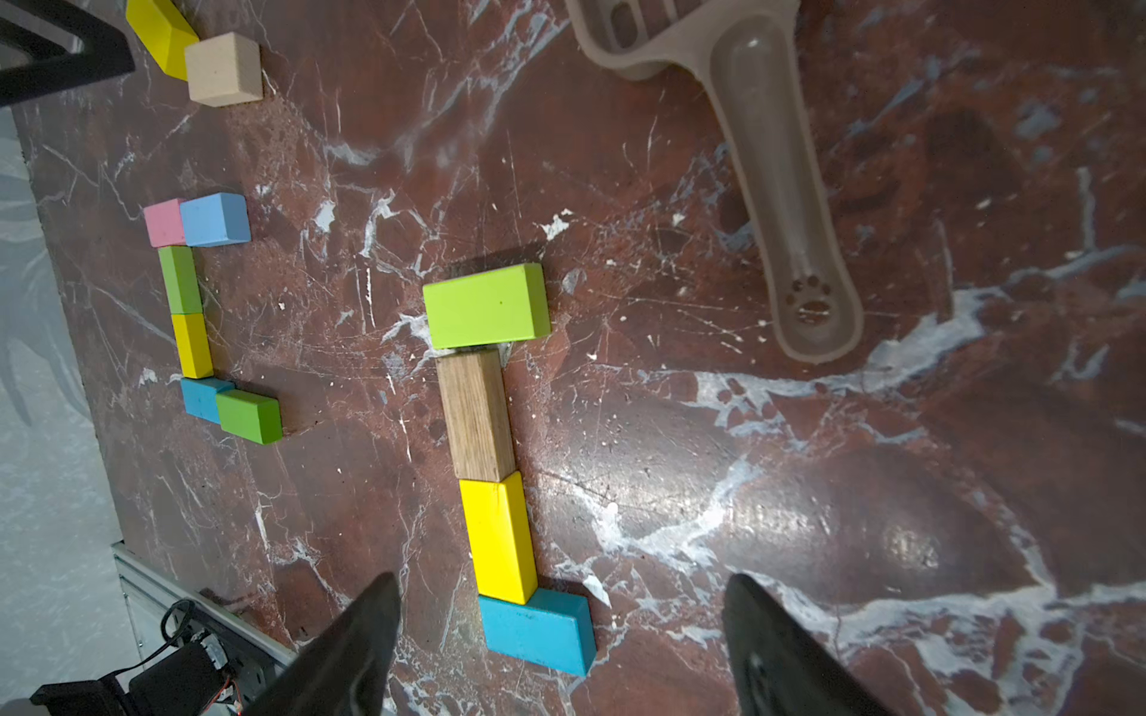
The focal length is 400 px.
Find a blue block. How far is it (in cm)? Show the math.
Position in the image: (543, 632)
Edges: (481, 617), (593, 638)
Apparent size = √((593 − 481)² + (638 − 617)²) = 114 px
Actual size ≈ 6.1 cm
Depth = focal length × actual size / apparent size = 400 × 6.1 / 114 = 21.4 cm
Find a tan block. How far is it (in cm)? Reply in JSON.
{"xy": [224, 68], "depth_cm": 24.0}
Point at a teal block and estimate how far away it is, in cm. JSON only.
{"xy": [200, 391], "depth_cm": 32.9}
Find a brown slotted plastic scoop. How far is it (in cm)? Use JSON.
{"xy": [730, 40], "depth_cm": 11.6}
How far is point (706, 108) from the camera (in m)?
0.141
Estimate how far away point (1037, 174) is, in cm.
10.8
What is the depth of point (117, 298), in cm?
41.7
